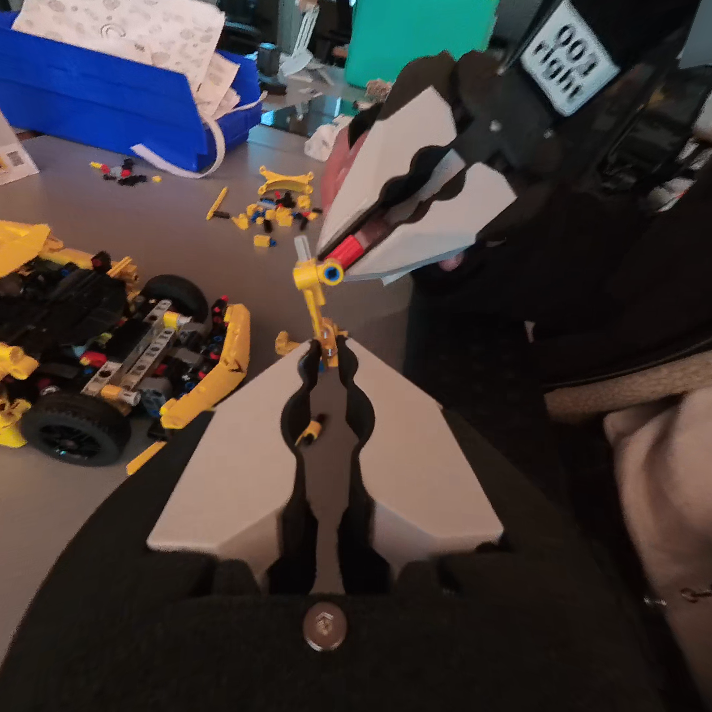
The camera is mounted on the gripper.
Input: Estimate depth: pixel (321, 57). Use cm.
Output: 301.9 centimeters.
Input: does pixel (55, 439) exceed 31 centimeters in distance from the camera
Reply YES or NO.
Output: NO.
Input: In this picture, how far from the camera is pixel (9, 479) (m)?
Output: 0.158 meters.
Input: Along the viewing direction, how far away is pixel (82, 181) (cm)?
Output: 38.6 centimeters.
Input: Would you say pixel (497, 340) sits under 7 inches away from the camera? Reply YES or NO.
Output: NO.
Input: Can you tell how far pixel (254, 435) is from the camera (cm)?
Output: 8.4 centimeters.
